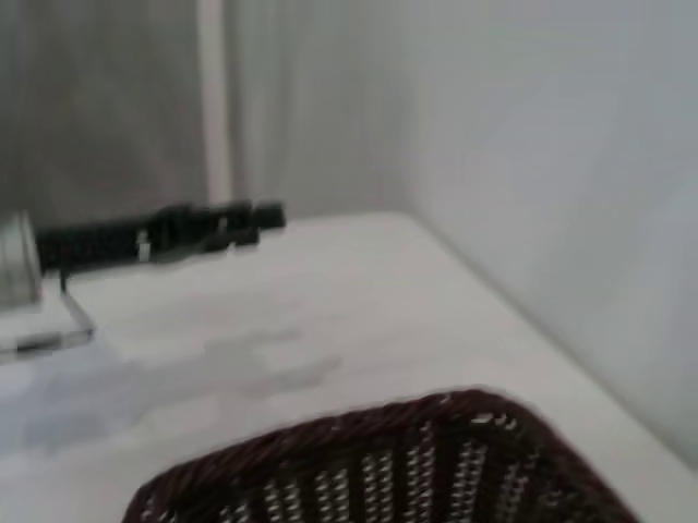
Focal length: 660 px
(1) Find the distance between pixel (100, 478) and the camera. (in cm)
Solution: About 47.9 centimeters.
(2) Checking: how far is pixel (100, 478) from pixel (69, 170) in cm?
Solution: Somewhere around 70.8 centimeters.
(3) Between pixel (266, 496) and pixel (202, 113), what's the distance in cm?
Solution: roughly 82.2 centimeters
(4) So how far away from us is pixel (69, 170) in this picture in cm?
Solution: Roughly 105.8 centimeters from the viewpoint.
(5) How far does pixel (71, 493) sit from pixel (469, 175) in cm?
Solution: It comes to 51.6 centimeters.
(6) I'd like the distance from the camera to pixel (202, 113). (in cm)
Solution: Around 108.7 centimeters.
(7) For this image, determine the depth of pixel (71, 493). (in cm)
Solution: It's about 46.7 centimeters away.
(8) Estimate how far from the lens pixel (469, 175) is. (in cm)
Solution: Roughly 76.4 centimeters from the viewpoint.
